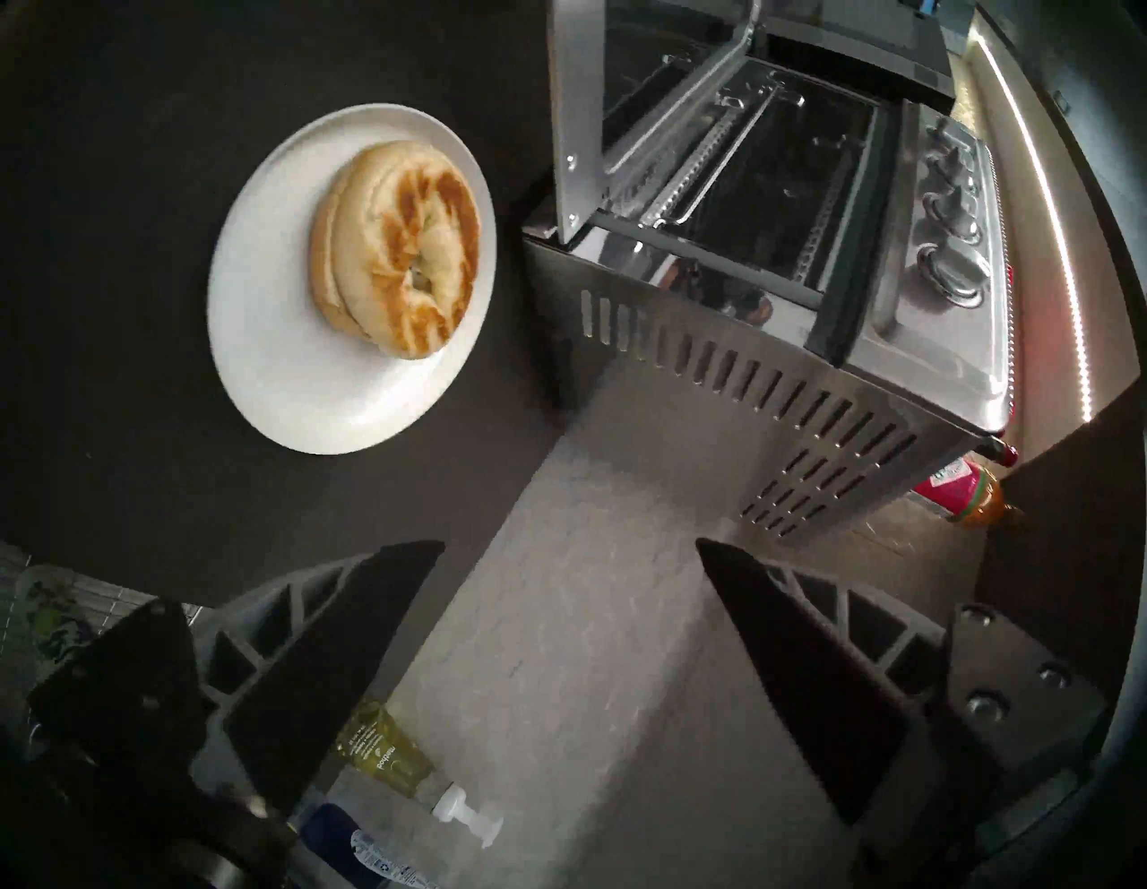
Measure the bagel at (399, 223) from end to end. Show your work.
True size ≈ 9.6 cm
Edges: (373, 343), (418, 141)
Size in pixels = √((418 - 373)² + (343 - 141)²) = 207 px
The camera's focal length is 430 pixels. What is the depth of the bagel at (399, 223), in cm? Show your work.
Depth = focal length × true size / size in pixels = 430 × 9.6 / 207 = 19.9 cm
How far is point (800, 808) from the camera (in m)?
0.397
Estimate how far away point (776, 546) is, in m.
0.524
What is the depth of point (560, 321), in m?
0.348
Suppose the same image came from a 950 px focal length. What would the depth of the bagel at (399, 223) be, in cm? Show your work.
Depth = focal length × true size / size in pixels = 950 × 9.6 / 207 = 44.1 cm
